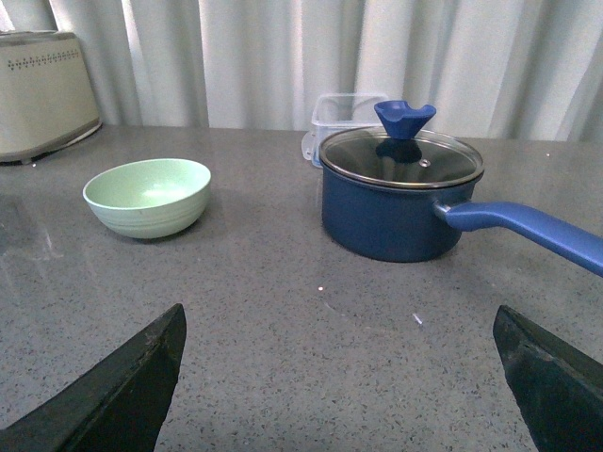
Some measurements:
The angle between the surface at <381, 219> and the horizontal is 86°.
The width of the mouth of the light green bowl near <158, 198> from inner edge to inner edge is 12 cm.
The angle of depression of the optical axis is 31°.
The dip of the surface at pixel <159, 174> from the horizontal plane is 75°.
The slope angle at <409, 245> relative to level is 86°.
